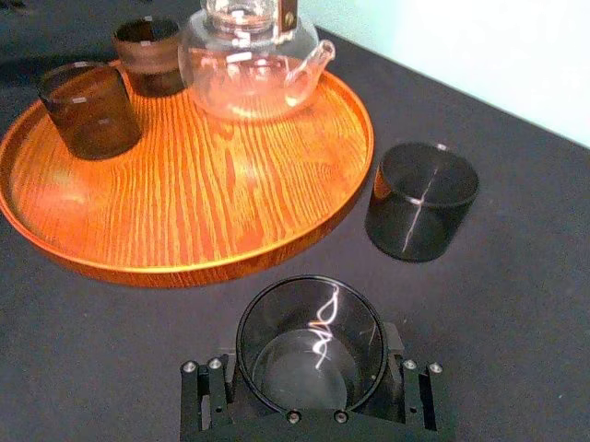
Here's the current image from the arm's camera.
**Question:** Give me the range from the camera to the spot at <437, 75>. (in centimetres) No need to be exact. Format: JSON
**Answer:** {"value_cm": 45}

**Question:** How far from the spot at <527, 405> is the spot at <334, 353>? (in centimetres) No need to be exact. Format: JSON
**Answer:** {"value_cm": 11}

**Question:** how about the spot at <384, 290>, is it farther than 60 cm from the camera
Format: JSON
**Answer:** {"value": false}

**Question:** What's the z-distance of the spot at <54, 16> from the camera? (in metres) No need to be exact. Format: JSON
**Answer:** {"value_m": 0.56}

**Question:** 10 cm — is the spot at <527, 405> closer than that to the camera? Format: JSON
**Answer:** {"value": false}

